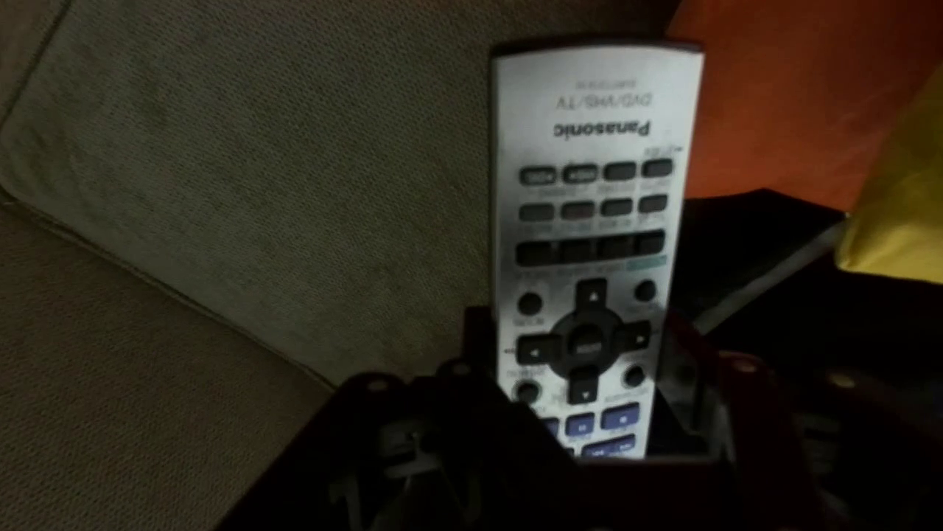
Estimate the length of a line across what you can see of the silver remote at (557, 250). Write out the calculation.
Physical span ~ 4.9 cm
Edge pixels: (492, 250), (674, 250)
Span in pixels = 674 - 492 = 182 px
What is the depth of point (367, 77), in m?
0.300
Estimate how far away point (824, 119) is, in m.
0.223
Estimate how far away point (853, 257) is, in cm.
15.3
